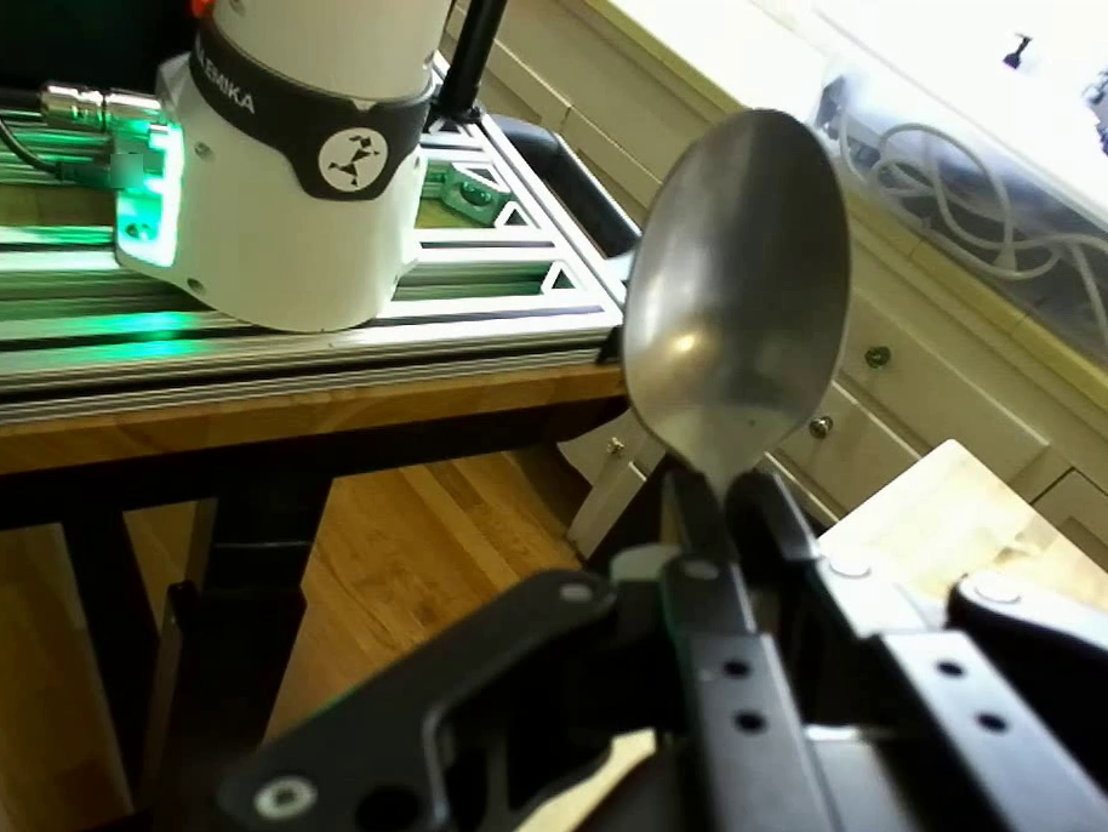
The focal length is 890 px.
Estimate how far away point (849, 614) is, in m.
0.12
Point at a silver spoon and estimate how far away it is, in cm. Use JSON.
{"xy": [736, 285], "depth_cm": 16.6}
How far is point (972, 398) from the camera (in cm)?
112.3
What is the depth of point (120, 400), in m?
0.47
